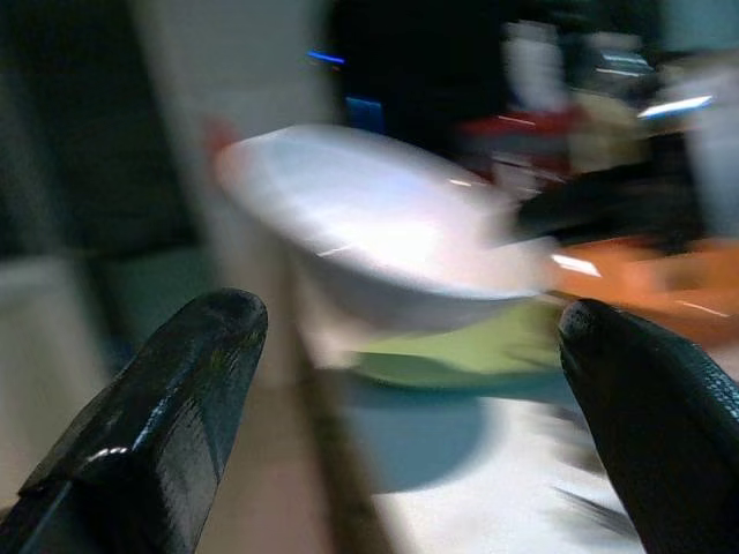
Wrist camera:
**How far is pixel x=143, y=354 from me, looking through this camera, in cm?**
6.8

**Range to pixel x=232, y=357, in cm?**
7.8

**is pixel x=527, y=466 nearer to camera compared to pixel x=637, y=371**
No.

